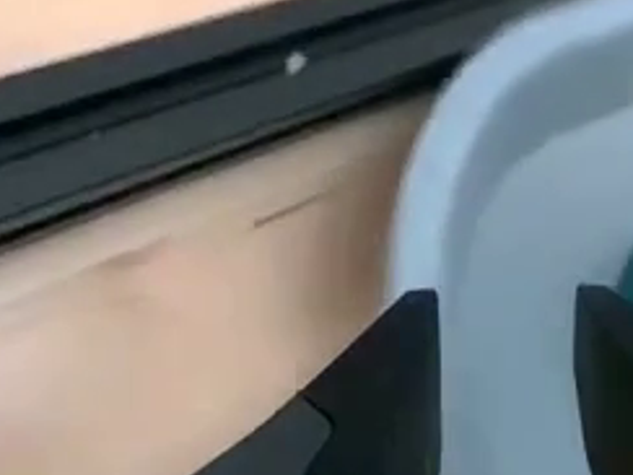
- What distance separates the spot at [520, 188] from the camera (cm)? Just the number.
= 16.1
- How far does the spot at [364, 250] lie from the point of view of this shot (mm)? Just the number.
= 161
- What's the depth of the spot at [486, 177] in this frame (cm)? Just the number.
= 15.5
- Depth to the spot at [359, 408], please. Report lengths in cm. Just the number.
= 7.3
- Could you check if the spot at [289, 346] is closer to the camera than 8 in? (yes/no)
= Yes
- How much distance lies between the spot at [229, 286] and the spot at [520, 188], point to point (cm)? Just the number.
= 5.8
